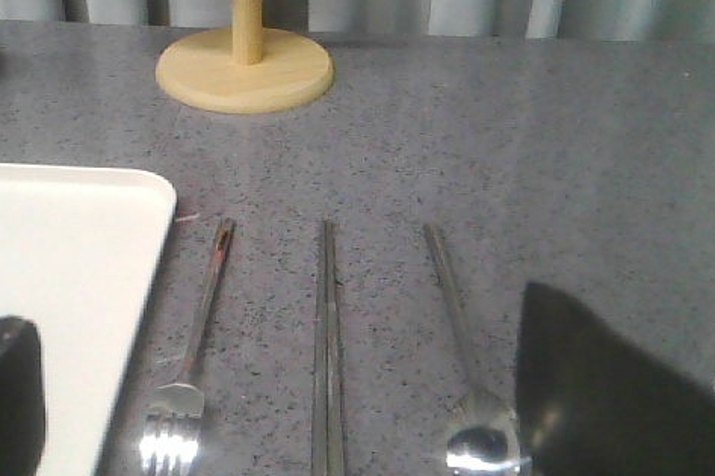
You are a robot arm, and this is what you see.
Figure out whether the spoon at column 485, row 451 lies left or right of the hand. I'd say right.
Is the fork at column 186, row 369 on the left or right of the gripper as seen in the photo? Looks like left.
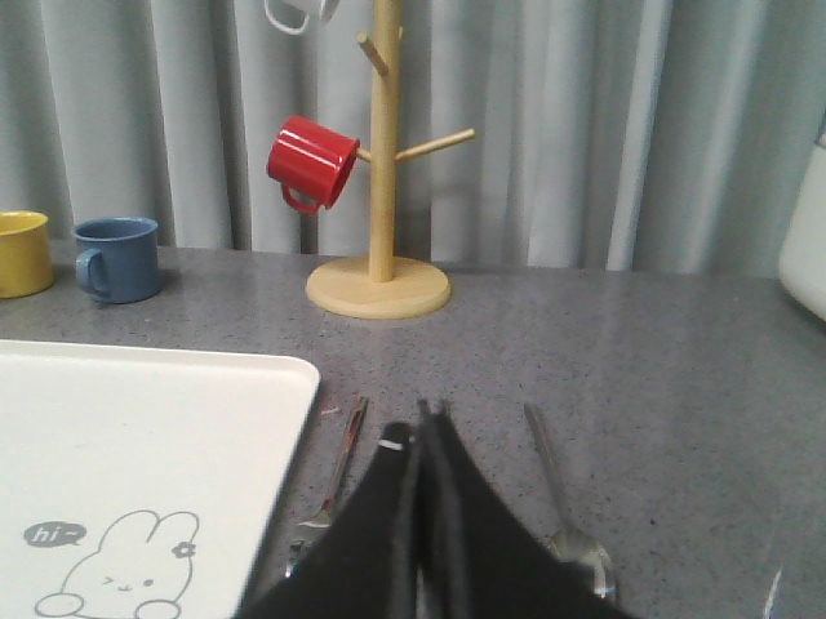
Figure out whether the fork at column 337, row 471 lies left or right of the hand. I'd say left.
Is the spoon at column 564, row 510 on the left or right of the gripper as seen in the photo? Looks like right.
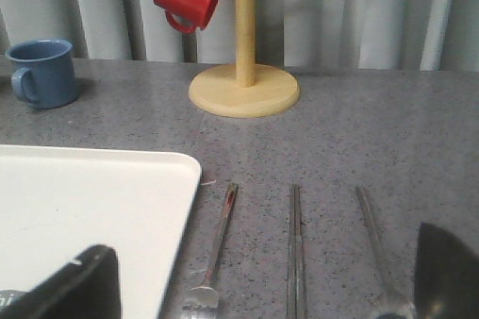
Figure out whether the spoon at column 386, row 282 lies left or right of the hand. I'd say right.
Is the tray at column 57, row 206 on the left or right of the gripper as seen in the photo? Looks like left.
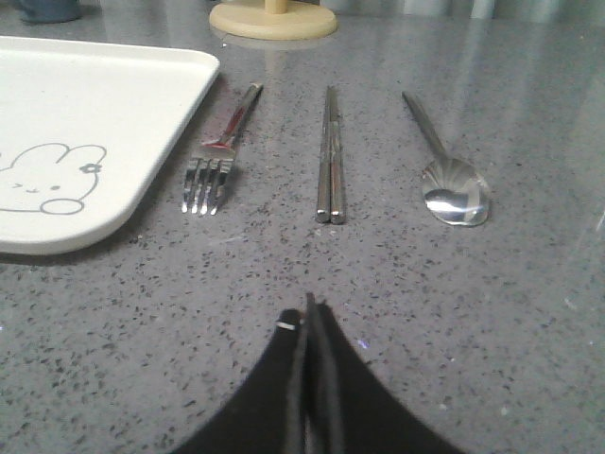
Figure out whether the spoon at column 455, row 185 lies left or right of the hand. I'd say right.
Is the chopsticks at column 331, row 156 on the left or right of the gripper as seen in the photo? Looks like right.
